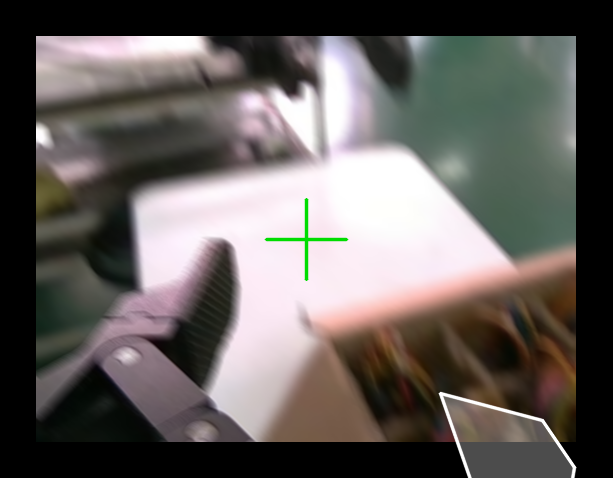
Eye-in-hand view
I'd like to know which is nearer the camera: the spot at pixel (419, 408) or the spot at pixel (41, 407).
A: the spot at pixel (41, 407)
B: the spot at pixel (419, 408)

A

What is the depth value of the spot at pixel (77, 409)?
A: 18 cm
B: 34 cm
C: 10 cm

C

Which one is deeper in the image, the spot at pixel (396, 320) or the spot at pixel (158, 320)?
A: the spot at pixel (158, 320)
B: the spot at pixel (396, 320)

B

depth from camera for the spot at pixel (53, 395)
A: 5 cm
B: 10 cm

B

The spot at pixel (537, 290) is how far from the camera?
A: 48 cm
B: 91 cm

A

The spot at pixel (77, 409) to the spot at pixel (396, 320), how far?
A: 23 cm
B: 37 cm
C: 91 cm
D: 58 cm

B

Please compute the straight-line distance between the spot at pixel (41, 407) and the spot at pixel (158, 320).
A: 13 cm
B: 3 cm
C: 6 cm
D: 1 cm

B

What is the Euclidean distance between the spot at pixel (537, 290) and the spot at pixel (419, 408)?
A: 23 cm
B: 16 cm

B

